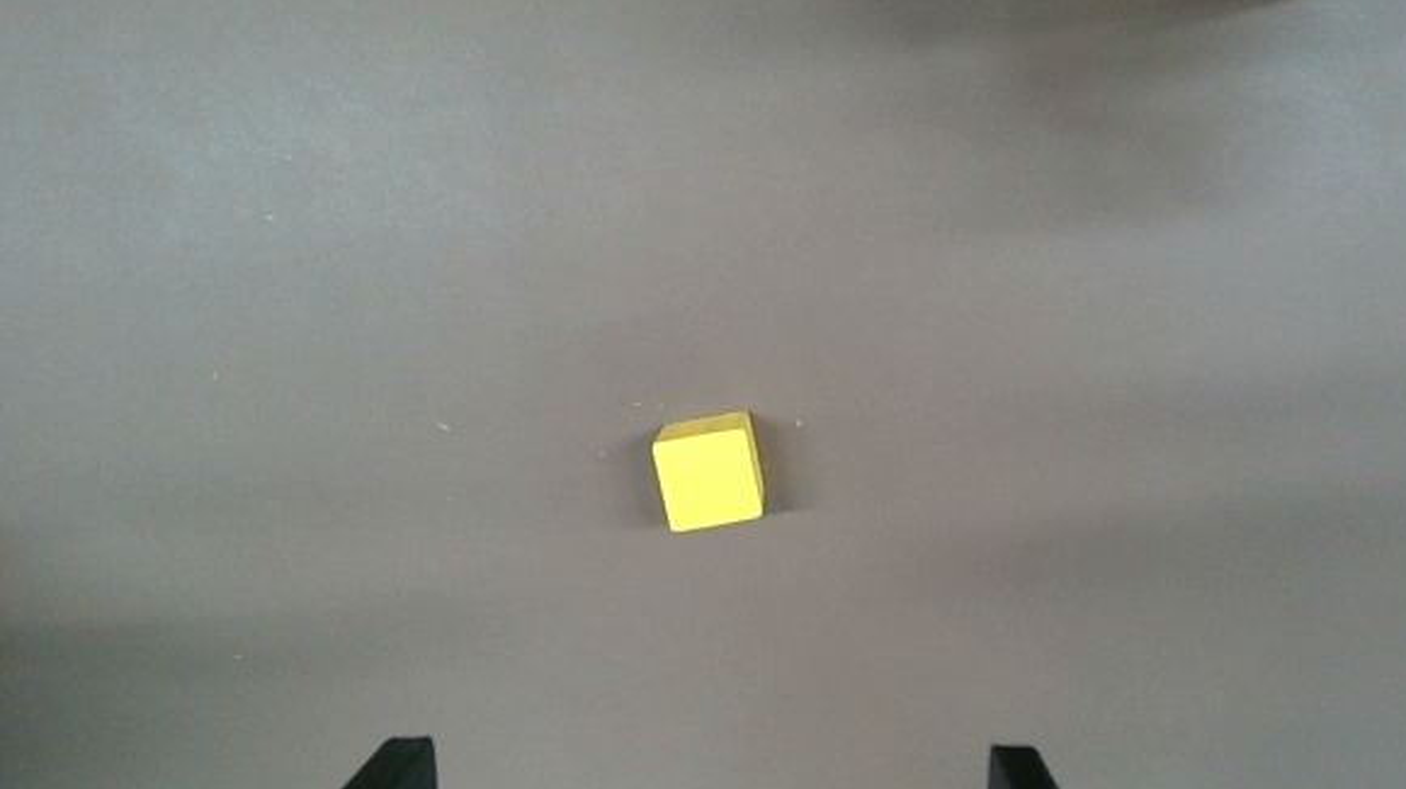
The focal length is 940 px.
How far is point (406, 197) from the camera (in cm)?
50.4
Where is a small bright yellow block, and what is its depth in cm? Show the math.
Position in the image: (705, 457)
Endpoints: (699, 421), (719, 526)
Apparent size = √((719 - 699)² + (526 - 421)²) = 107 px
Physical size ≈ 5.6 cm
Distance = focal length × physical size / apparent size = 940 × 5.6 / 107 = 49.2 cm
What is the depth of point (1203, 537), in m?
0.55
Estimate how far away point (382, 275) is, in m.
0.51
